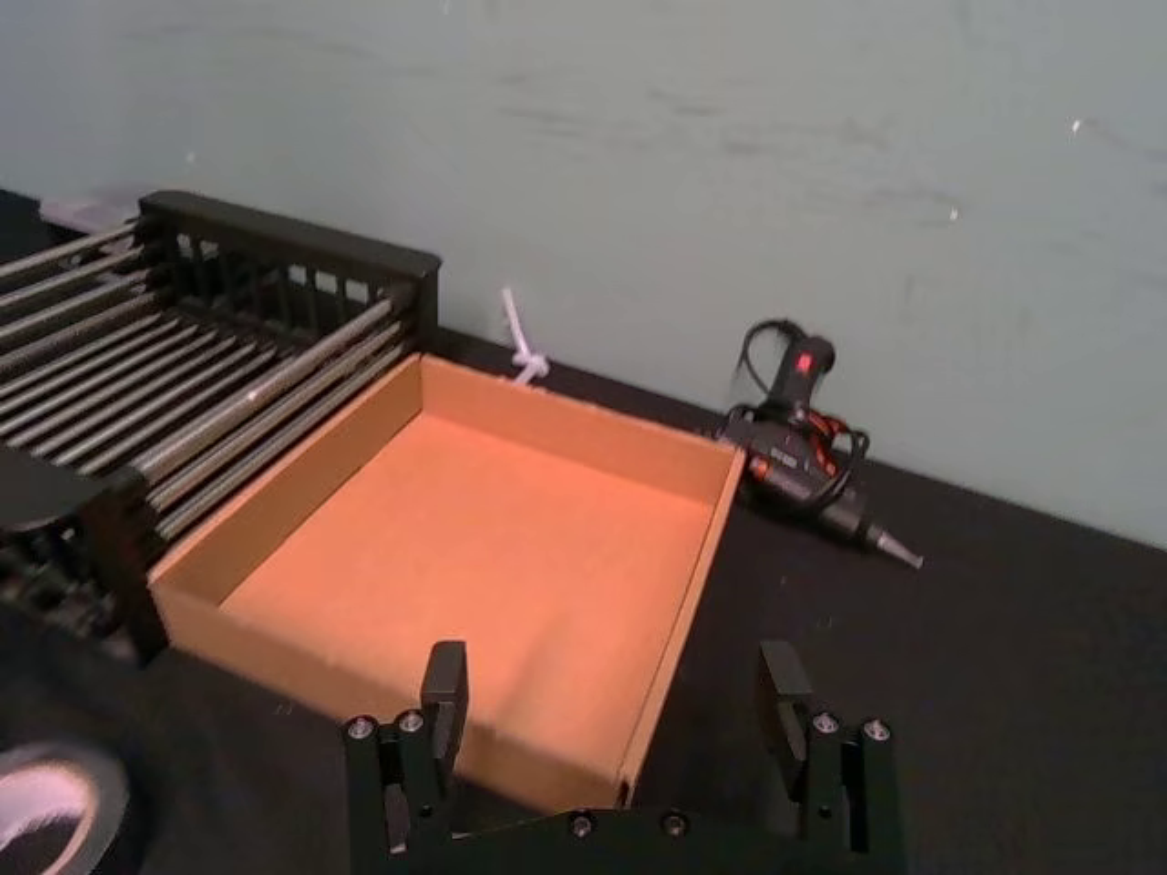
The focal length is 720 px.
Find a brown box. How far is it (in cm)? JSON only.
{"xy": [537, 527], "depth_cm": 37.0}
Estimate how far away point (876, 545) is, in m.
0.373
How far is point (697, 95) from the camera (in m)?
0.396
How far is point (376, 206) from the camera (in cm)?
51.8
